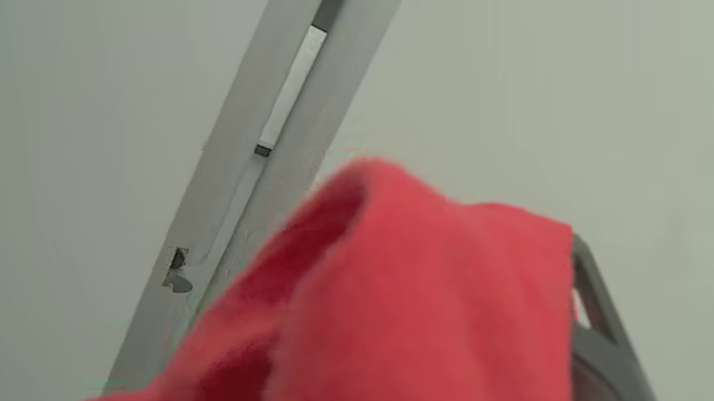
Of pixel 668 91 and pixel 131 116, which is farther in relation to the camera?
pixel 668 91

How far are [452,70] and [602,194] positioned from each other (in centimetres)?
23.2

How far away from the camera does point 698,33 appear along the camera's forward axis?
0.571 m

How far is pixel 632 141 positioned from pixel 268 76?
1.222ft

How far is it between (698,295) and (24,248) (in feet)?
2.379

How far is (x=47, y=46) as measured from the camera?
0.462m

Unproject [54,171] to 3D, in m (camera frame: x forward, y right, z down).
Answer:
(0.497, -0.208, -0.021)

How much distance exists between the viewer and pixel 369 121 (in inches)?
21.17

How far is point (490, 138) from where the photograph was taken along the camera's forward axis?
0.568 meters

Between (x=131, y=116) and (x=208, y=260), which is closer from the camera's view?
(x=131, y=116)

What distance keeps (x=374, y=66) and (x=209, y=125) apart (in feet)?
0.441

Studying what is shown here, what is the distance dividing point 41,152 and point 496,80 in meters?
0.351

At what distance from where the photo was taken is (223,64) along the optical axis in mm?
494

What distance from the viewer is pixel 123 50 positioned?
1.555ft

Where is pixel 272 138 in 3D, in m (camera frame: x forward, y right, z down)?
(0.530, -0.065, -0.050)

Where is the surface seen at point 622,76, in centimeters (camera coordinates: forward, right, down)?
(57.3, 26.3, -12.6)

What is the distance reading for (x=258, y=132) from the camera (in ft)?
1.718

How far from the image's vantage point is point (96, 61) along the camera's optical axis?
474 mm

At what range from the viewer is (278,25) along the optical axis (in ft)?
1.612
